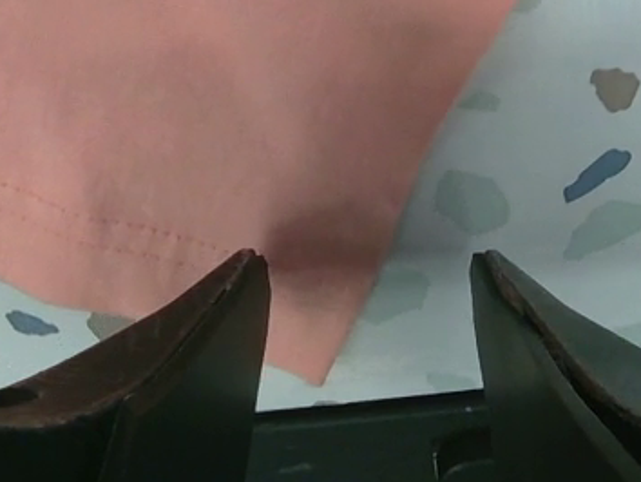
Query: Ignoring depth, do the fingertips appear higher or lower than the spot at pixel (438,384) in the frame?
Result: higher
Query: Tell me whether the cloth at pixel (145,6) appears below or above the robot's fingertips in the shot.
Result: above
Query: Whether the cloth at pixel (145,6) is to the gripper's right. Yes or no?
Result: no
